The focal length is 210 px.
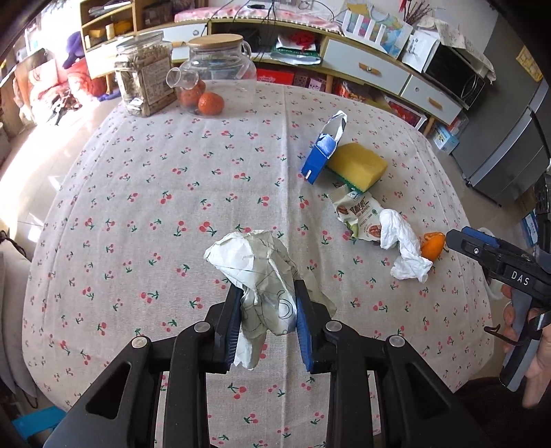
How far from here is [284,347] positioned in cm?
16.4

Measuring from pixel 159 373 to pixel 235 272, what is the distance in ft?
0.191

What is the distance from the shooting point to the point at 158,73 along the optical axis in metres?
0.237

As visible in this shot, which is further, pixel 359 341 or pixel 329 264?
pixel 329 264

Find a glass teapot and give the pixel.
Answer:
(220,69)

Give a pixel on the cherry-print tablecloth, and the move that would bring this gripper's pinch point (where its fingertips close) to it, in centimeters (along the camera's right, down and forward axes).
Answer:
[155, 192], offset (-13.1, -8.0, 8.5)

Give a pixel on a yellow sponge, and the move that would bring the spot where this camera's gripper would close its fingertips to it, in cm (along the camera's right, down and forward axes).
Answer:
[358, 165], offset (10.3, -11.1, 8.8)

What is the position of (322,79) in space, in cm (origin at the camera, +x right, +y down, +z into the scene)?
(28.7, -82.7, 89.8)

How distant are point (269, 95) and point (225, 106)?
0.092m

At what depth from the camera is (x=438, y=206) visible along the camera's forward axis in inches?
11.23

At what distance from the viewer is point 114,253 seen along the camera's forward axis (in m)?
0.178

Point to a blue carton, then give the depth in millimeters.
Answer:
(322, 155), 216 millimeters

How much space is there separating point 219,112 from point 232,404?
374 mm

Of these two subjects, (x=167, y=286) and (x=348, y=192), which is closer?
(x=167, y=286)

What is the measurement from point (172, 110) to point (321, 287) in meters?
0.354

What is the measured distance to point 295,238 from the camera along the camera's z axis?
0.211 meters

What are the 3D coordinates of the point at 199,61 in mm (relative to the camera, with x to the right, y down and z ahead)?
(-99, -241, 214)

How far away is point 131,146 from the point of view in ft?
0.805

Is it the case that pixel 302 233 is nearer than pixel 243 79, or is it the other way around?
pixel 302 233

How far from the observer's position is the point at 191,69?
21.2 cm

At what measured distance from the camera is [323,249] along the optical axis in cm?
21.6
